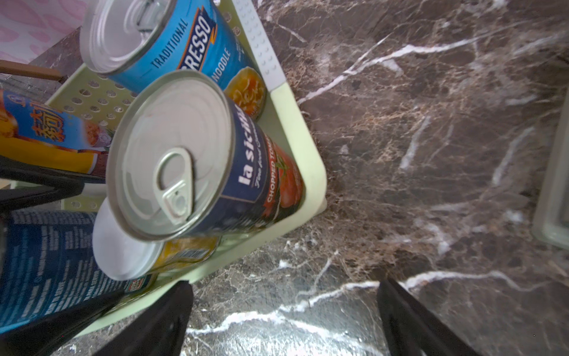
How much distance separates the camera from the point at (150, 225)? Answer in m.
Around 0.088 m.
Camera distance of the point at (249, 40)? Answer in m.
Maybe 0.118 m.
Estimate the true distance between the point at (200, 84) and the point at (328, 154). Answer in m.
About 0.117 m.
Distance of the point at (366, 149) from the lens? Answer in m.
The depth is 0.164 m.
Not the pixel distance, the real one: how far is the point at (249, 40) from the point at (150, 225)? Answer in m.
About 0.107 m apart.
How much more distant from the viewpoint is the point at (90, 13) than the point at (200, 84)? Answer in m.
It's 0.044 m farther away.
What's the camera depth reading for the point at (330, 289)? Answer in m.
0.156 m.
